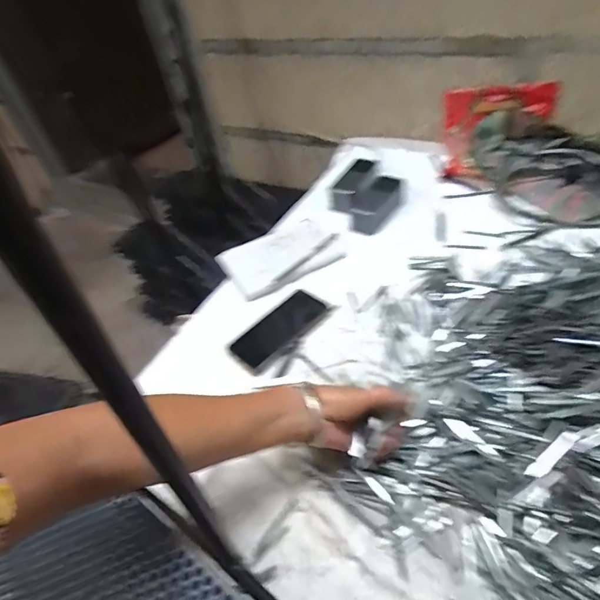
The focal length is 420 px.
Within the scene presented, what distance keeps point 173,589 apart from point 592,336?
52.4 cm

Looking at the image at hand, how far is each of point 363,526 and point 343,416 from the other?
11.7cm

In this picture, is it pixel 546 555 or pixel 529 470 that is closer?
pixel 546 555

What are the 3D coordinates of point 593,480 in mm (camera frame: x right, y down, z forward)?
(296, 182, 420)

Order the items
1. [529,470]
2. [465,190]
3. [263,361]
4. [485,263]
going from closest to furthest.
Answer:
1. [529,470]
2. [263,361]
3. [485,263]
4. [465,190]

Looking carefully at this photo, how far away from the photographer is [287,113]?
1309 millimetres

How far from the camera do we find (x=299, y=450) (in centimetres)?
49.0

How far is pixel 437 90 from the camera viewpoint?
93.5 cm

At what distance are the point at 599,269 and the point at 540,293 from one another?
10.2 cm

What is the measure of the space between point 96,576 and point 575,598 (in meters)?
0.42

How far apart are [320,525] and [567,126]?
2.766 ft

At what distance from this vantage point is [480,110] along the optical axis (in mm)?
888

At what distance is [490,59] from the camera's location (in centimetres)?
82.6

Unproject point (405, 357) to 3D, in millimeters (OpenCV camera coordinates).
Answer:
(146, 81, 581)

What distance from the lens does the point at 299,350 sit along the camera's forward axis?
0.61 meters

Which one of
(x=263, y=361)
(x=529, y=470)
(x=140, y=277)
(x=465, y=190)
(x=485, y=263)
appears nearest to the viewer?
(x=529, y=470)

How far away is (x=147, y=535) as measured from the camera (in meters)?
0.39

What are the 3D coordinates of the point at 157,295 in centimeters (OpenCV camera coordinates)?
(-47.8, -1.5, 140.3)

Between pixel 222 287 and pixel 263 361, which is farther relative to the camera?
pixel 222 287

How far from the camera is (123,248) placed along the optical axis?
1321 millimetres

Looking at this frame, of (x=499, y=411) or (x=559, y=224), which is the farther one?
(x=559, y=224)

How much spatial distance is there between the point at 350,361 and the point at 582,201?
55.2cm

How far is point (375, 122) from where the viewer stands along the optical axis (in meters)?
1.07
